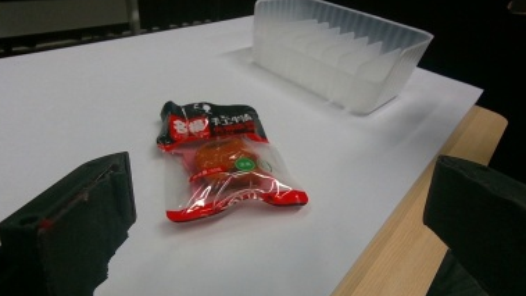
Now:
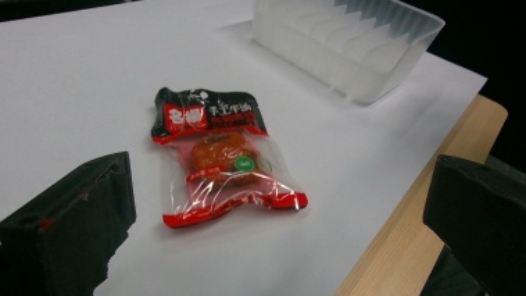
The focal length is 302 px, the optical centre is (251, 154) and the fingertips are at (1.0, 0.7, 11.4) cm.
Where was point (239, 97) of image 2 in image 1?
[240, 110]
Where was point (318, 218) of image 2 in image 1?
[320, 215]
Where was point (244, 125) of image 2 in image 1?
[245, 133]
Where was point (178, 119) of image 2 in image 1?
[182, 129]
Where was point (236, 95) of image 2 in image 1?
[237, 107]
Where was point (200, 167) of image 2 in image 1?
[202, 168]
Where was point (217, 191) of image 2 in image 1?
[218, 189]
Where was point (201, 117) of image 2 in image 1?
[204, 127]
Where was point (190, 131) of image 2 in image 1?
[194, 138]
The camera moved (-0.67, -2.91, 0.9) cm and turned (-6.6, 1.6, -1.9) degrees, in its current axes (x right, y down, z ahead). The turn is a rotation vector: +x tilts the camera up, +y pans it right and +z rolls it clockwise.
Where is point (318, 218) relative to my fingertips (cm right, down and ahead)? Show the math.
In image 1: (320, 215)
Lens distortion: small
Corrected for the turn = (320, 215) rotated by (6.6, -1.6, 1.9) degrees = (309, 181)
Shift in y = 181 - 218 = -37 px
Pixels from centre = 181 - 154 = 27 px
Depth = (focal length * move down - pixels from centre * move ahead) / shift = (302 * (-2.91) - 27 * 0.9) / (-37) = (-878.82 - 24.3) / (-37) = -903.12 / (-37) = 24.4 cm
Right of the camera = (x - centre x) * depth / focal length = (318 - 251) * 24.4 / 302 = 5.4 cm
Down from the camera = (y - centre y) * depth / focal length = (218 - 154) * 24.4 / 302 = 5.2 cm
Offset = (right, down, depth) - fingertips = (5.4, 5.2, 24.4) - (1.0, 0.7, 11.4) = (4.4, 4.5, 13.0) cm
Would closing now pinch that exact spot? no
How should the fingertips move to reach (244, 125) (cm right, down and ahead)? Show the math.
In image 1: (245, 133)
Lens distortion: small
Corrected for the turn = (245, 133) rotated by (6.6, -1.6, 1.9) degrees = (238, 97)
Shift in y = 97 - 125 = -28 px
Pixels from centre = 97 - 154 = -57 px
Depth = (focal length * move down - pixels from centre * move ahead) / shift = (302 * (-2.91) - (-57) * 0.9) / (-28) = (-878.82 - (-51.3)) / (-28) = -827.52 / (-28) = 29.6 cm
Right of the camera = (x - centre x) * depth / focal length = (244 - 251) * 29.6 / 302 = -0.7 cm
Down from the camera = (y - centre y) * depth / focal length = (125 - 154) * 29.6 / 302 = -2.8 cm
Offset = (right, down, depth) - fingertips = (-0.7, -2.8, 29.6) - (1.0, 0.7, 11.4) = (-1.7, -3.5, 18.2) cm
Would closing now pinch that exact spot? no
